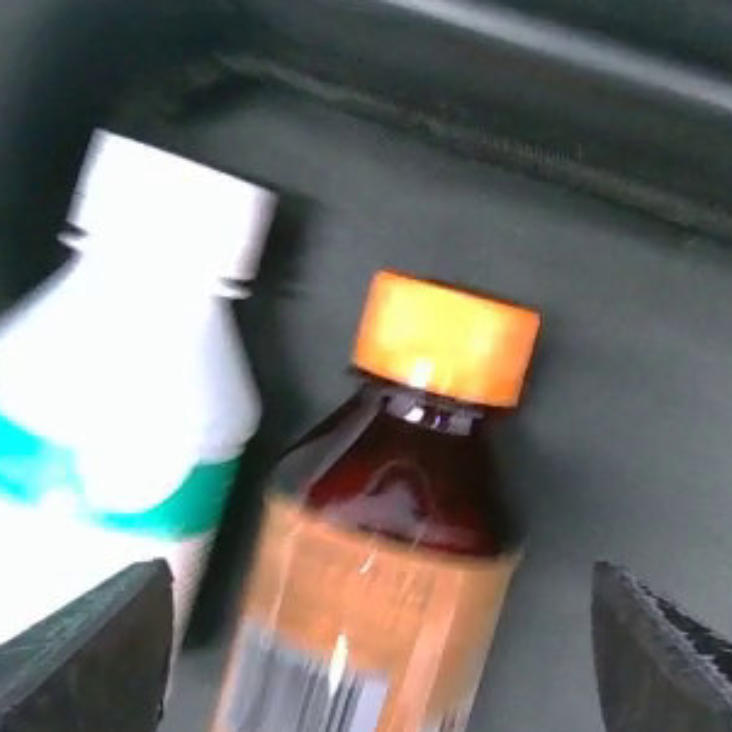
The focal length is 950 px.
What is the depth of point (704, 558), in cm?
19.1
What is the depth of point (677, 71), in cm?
10.3
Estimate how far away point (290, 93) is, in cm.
17.9
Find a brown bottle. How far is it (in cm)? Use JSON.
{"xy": [385, 560], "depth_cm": 14.6}
